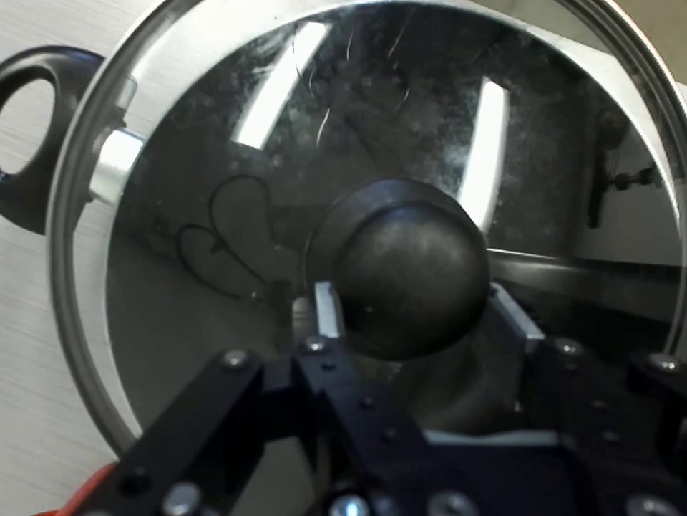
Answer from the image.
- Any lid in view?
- yes
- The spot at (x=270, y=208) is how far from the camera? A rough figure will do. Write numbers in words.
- twenty centimetres
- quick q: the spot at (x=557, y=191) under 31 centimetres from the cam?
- yes
